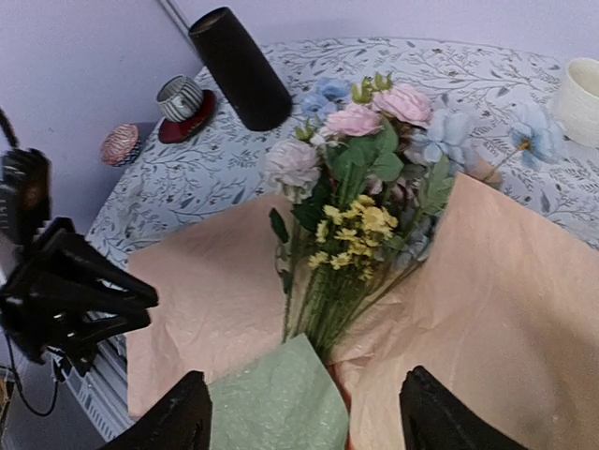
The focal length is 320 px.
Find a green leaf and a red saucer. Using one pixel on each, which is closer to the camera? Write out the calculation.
Green leaf: at (277, 224), depth: about 37.2 cm
Red saucer: at (173, 131), depth: about 63.8 cm
Comparison: 37.2 < 63.8
Closer: green leaf
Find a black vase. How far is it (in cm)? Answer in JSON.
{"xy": [248, 82], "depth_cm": 44.7}
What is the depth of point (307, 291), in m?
0.339
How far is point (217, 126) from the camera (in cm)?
60.1
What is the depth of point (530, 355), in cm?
12.2
